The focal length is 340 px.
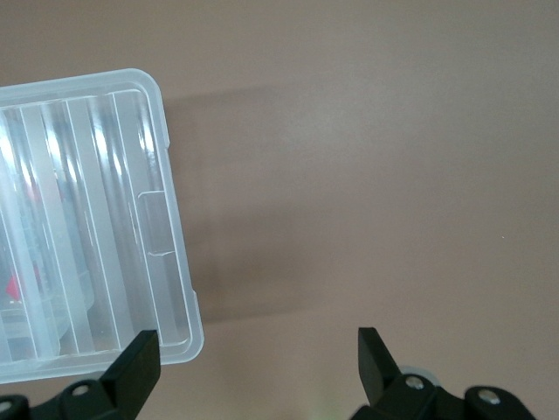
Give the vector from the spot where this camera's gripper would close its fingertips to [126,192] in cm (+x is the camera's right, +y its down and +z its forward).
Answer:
(-21.0, -8.6, 31.5)

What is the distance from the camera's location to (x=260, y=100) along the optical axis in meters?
0.59

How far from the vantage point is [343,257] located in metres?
0.63

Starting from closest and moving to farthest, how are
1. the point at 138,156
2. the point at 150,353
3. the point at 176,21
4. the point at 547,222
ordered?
the point at 150,353
the point at 138,156
the point at 176,21
the point at 547,222

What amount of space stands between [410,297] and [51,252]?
61.4 centimetres

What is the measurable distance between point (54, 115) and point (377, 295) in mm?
602

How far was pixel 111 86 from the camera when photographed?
1.398 ft

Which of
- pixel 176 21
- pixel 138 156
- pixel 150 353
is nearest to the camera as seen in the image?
pixel 150 353

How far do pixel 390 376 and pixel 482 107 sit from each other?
2.031ft

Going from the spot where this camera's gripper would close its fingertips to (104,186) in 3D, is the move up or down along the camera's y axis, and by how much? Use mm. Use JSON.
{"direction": "up", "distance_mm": 95}

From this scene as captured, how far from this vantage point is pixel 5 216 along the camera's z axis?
47.9cm

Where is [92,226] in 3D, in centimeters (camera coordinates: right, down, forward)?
(-27.9, 2.2, 49.4)

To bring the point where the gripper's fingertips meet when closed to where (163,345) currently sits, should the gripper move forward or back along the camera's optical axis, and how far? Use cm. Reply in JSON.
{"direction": "forward", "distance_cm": 33.3}

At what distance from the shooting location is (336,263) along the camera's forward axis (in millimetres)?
634

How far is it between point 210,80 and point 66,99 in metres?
0.23

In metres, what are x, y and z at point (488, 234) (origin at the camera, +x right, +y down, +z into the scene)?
(0.385, 0.044, 0.623)

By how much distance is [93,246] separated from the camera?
0.50m

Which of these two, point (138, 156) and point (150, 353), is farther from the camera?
point (138, 156)

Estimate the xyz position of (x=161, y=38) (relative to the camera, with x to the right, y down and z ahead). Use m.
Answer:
(-0.207, -0.295, 0.575)

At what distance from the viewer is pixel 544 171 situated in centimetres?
60.5

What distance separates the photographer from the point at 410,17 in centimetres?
56.7

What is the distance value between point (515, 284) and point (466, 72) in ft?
1.33

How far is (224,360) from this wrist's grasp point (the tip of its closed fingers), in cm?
56.4

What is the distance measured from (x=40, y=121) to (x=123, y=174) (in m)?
0.13

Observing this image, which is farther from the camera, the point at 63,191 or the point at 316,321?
the point at 316,321

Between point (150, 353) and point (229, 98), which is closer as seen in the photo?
point (150, 353)

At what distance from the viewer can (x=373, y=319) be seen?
2.134 feet
